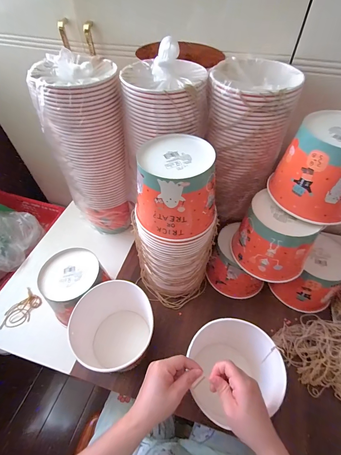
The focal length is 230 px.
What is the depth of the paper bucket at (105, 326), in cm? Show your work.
Edge pixels: (111, 280), (111, 372)
True size ≈ 19.6 cm
Size in the image = 372 - 280 = 92 px
Depth = focal length × true size / size in the image = 230 × 19.6 / 92 = 49.0 cm
